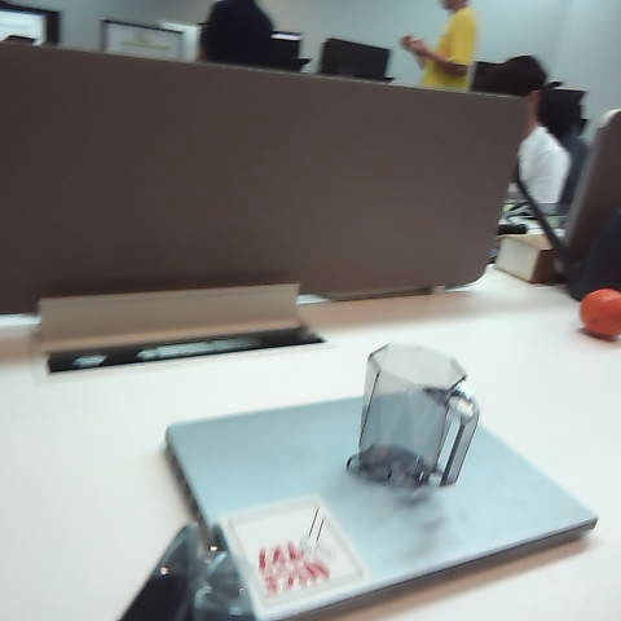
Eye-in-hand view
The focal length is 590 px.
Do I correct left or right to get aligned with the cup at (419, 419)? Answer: Right.
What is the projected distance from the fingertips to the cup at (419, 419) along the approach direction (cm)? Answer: 31.6 centimetres.
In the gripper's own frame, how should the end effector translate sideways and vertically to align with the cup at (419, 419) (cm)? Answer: 13.8 centimetres to the right / 23.2 centimetres down.
